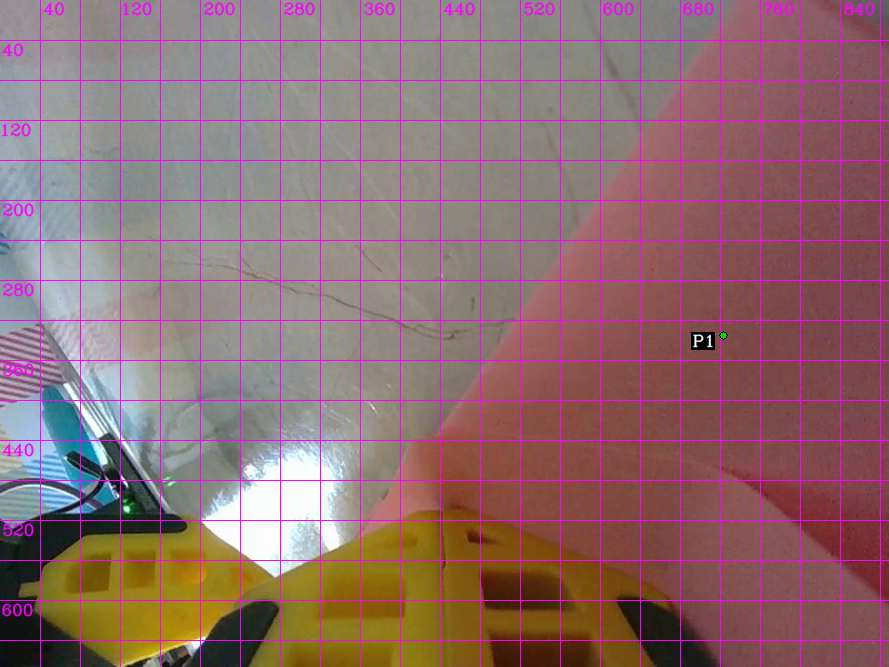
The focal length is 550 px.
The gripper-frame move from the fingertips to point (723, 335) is 23 millimeters to the right, 52 millimeters up and 26 millimeters back.
